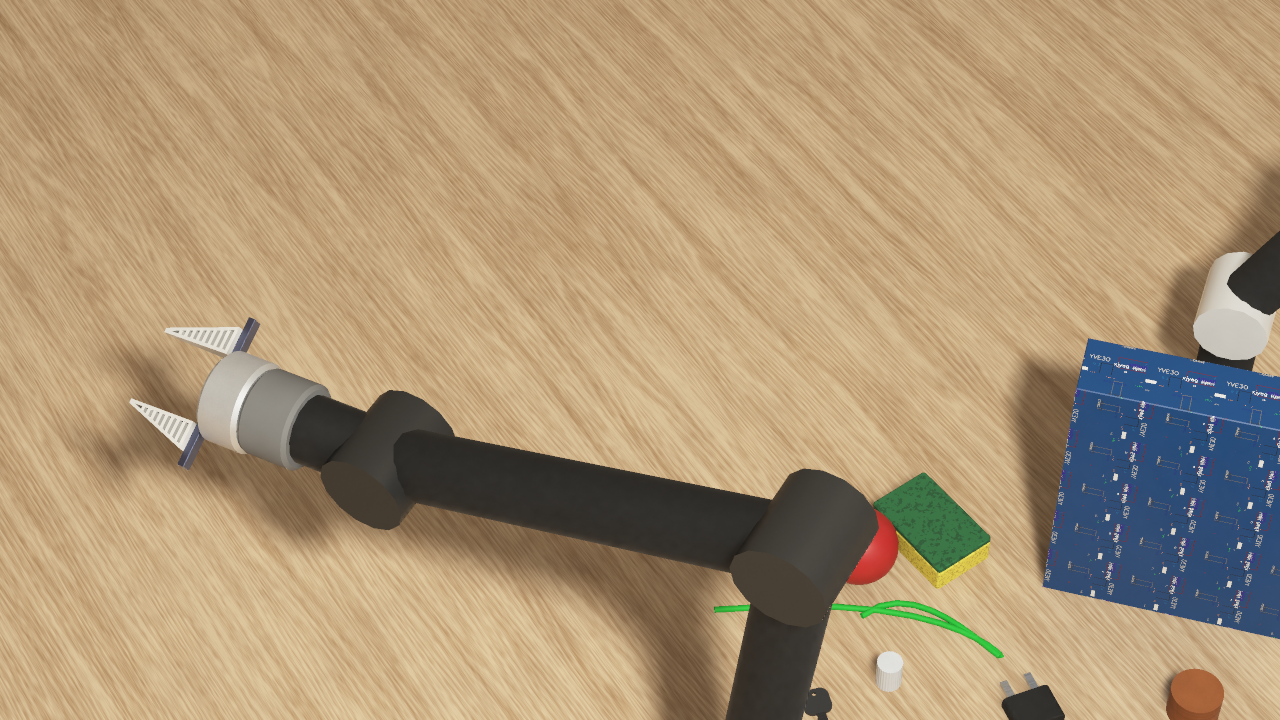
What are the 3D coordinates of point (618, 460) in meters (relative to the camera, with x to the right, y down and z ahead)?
(-0.020, 0.092, 2.372)

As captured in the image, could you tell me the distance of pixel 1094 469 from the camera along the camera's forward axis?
2131 millimetres

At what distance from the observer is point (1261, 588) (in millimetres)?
2185

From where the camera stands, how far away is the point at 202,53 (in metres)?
2.736

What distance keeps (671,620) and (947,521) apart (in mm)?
259

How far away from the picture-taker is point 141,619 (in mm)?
2267

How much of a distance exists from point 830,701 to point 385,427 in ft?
1.720

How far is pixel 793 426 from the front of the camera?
239.3 cm

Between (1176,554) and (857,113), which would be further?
(857,113)

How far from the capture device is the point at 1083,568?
7.329 ft

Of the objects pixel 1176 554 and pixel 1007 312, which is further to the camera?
pixel 1007 312

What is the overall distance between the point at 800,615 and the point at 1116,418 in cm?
49.9

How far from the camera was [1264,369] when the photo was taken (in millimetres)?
2427

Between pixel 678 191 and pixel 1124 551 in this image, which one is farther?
pixel 678 191

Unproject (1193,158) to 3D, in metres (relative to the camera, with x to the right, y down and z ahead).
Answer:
(0.557, -0.203, 2.607)

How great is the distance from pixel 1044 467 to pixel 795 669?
65.5cm

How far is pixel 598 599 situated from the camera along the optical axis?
2.272m

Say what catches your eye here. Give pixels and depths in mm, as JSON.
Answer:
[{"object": "plug", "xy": [1031, 702], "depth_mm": 2177}, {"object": "key", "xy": [818, 703], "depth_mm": 2194}]
